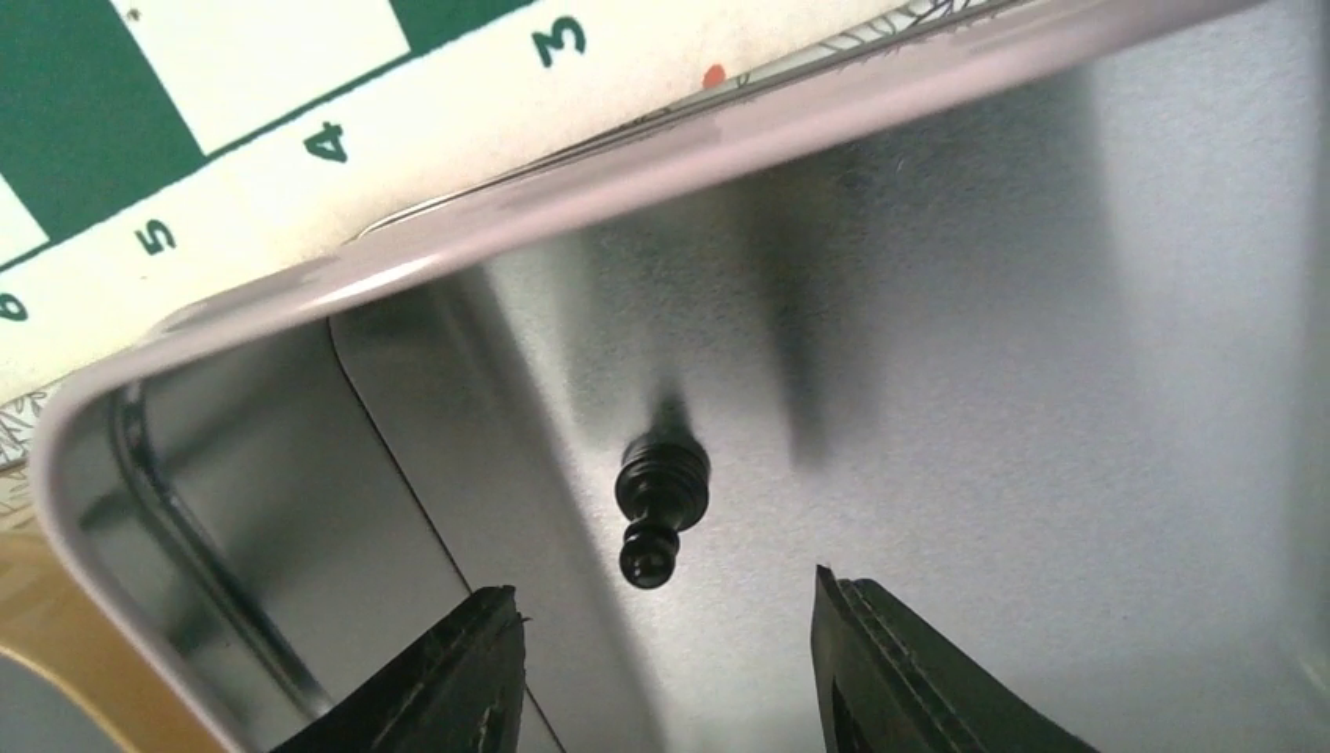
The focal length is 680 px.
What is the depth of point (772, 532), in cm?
12.2
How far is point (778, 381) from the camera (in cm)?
10.9
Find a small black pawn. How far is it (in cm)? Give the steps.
Position in the image: (667, 469)
Edges: (623, 512), (704, 512)
Span in pixels = 704 - 623 = 81 px
Real span ~ 1.4 cm
Distance = focal length * real span / span in pixels = 680 * 1.4 / 81 = 11.8 cm
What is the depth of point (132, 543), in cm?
7.1
